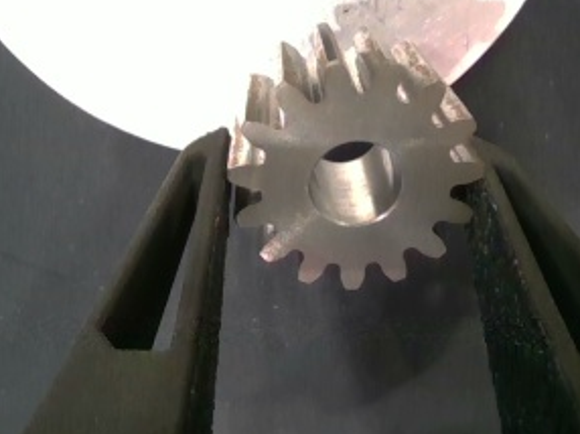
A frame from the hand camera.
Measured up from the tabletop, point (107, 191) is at 0 mm.
